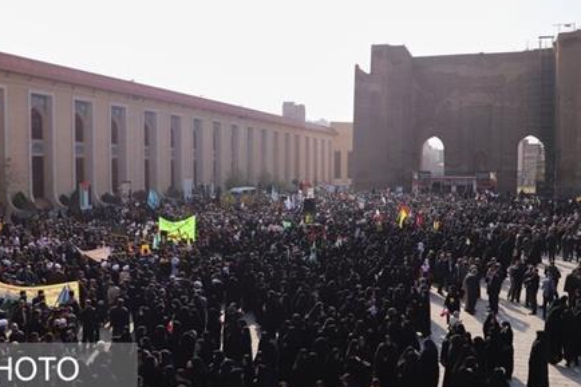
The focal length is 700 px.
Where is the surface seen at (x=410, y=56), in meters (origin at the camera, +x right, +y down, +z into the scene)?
(8.63, -9.84, 51.37)

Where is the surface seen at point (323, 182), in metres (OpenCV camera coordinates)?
(3.12, -1.02, 67.50)

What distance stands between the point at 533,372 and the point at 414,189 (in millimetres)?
35336

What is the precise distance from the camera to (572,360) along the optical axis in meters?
11.5

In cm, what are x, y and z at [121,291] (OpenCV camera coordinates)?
(-320, 185, 1317)

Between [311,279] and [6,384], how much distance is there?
7.21 metres

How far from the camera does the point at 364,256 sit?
16.9m

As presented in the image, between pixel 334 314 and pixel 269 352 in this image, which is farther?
pixel 334 314

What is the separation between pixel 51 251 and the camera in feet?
56.9

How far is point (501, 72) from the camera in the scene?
2004 inches

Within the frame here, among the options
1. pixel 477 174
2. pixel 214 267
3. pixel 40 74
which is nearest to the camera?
pixel 214 267

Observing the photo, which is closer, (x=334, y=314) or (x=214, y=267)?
(x=334, y=314)

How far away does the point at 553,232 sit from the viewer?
22.3 m

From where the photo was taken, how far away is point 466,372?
8291 millimetres

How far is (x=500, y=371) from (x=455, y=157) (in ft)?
150

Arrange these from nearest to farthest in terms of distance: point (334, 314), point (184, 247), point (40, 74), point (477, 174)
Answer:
point (334, 314) → point (184, 247) → point (40, 74) → point (477, 174)

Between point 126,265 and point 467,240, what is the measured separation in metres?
9.79

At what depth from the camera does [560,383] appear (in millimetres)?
10637

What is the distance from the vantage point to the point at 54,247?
18085 mm

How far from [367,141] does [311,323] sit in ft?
134

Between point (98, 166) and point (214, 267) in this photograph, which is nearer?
point (214, 267)

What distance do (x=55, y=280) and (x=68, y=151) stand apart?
67.0 ft

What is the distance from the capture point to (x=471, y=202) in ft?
114
